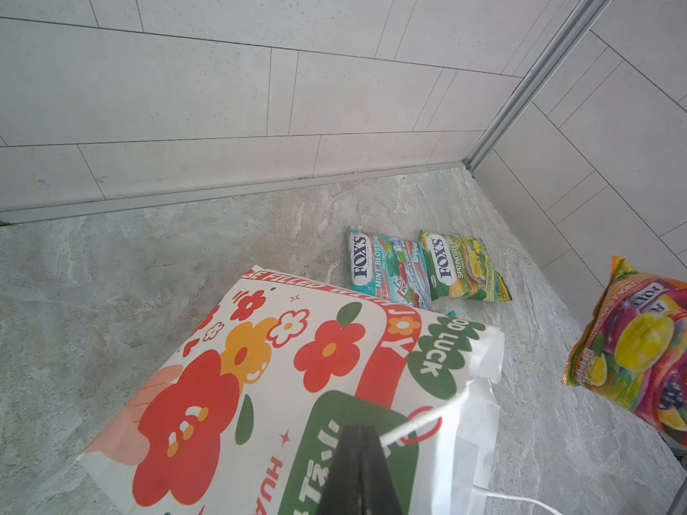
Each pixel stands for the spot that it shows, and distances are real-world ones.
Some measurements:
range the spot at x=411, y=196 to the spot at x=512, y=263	10.2 inches.
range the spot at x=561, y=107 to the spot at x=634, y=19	5.9 inches.
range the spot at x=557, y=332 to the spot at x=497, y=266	6.4 inches.
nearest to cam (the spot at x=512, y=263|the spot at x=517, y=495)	The spot at x=517, y=495.
